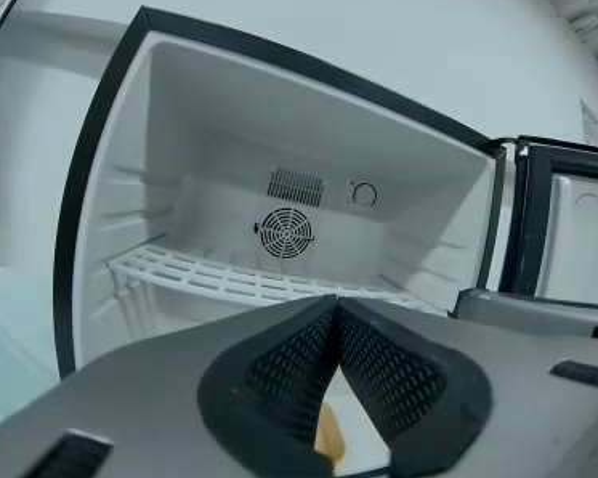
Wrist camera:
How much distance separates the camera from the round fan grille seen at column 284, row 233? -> Approx. 393 mm.
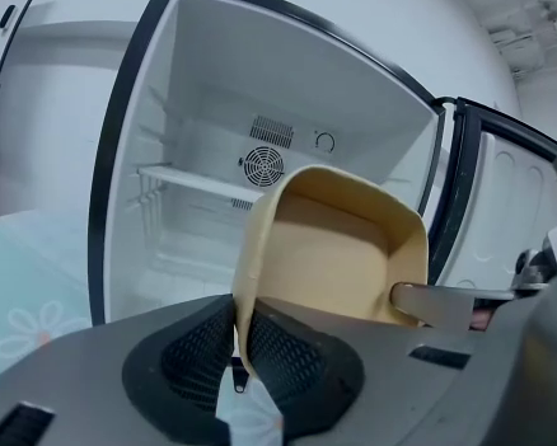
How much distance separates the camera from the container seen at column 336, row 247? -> Approx. 159 mm.
